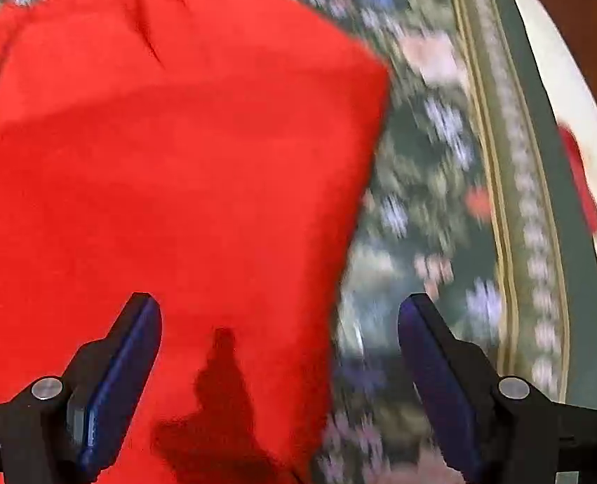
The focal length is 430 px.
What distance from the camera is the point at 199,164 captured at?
18.7 centimetres

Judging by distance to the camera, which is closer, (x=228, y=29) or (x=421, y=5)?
(x=228, y=29)

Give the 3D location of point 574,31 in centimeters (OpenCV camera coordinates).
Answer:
(78.6, -55.9, 91.8)

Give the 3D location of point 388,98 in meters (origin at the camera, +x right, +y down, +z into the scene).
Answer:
(0.053, -0.082, 0.236)

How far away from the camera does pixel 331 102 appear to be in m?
0.218

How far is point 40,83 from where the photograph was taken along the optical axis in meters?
0.204

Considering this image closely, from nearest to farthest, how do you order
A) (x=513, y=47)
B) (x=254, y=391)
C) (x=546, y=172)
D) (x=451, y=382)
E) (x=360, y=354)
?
1. (x=451, y=382)
2. (x=254, y=391)
3. (x=360, y=354)
4. (x=546, y=172)
5. (x=513, y=47)

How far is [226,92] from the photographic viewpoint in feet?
0.668

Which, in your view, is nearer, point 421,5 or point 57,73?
point 57,73

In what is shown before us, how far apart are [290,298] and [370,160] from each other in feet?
0.282

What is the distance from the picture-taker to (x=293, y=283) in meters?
0.182

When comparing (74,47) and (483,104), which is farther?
(483,104)

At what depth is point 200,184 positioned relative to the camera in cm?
18.5

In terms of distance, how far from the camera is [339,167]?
0.208m

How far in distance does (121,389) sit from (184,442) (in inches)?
3.26

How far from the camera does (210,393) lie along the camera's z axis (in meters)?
0.160

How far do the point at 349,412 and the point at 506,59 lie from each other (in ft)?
0.841

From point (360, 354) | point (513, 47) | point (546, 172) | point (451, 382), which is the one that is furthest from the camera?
point (513, 47)

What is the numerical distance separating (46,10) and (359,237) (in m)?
0.259

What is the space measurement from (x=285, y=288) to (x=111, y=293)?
76 millimetres

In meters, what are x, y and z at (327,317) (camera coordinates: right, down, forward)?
(0.013, 0.033, 0.185)

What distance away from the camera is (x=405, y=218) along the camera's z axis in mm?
208

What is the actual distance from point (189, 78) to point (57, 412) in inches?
6.84
